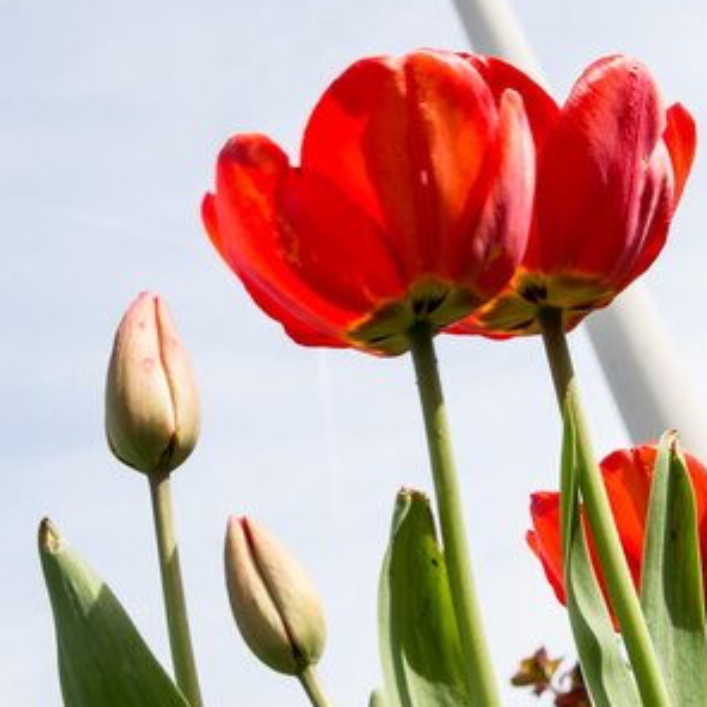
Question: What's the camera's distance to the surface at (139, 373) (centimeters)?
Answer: Somewhere near 65.1 cm.

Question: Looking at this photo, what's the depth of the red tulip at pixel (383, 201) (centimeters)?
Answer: 60.3 cm, roughly.

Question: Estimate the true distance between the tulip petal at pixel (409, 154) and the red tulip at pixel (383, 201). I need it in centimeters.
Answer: Roughly 1.4 cm.

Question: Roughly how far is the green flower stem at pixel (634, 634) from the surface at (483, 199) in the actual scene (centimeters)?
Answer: Around 10.9 cm.

